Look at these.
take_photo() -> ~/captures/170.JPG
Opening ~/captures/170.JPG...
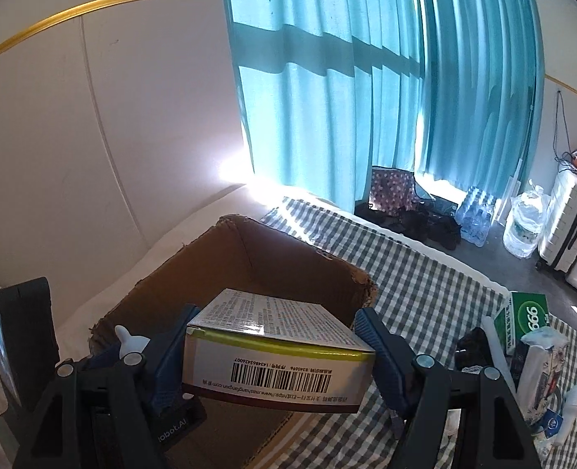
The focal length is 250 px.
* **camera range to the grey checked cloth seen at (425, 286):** 14.5 in
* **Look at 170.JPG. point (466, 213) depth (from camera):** 48.3 in
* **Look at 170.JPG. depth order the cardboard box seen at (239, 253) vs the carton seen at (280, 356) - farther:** The cardboard box
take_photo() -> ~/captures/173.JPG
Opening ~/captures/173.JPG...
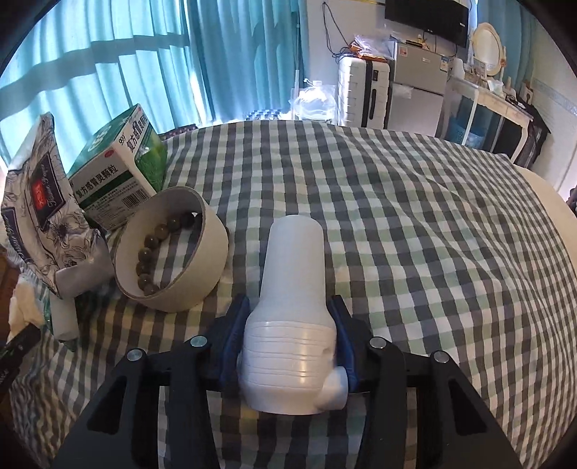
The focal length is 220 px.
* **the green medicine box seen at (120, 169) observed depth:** 5.0 in
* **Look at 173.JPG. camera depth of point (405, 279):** 4.7 in
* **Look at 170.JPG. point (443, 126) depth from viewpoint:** 59.2 in
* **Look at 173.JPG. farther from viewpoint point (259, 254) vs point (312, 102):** Point (312, 102)
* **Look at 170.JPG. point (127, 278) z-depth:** 18.5 in
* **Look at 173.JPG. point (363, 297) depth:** 4.6 in
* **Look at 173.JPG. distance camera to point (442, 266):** 4.7 in
